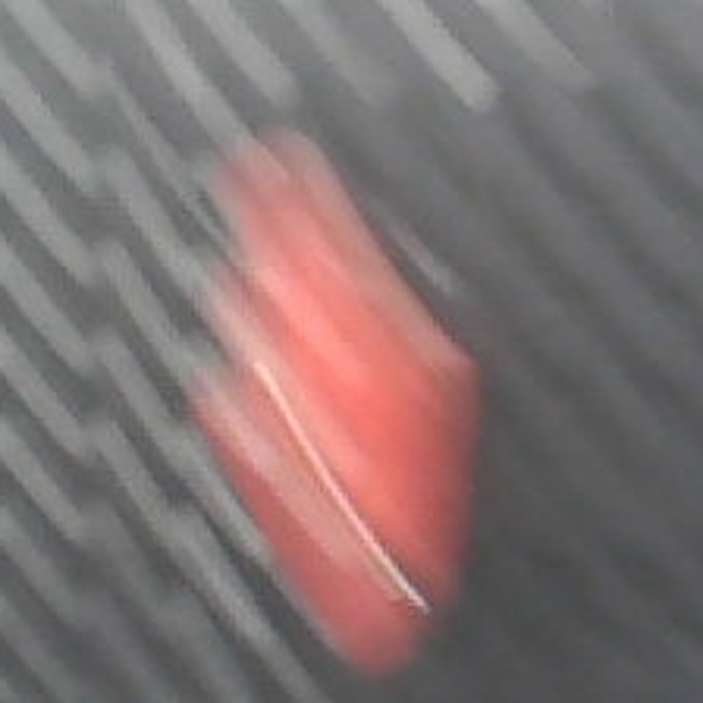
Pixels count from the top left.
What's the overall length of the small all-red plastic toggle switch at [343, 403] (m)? 0.084 metres
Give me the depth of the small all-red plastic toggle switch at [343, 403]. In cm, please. 27.1 centimetres
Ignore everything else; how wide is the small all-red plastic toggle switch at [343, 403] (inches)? 1.9 inches
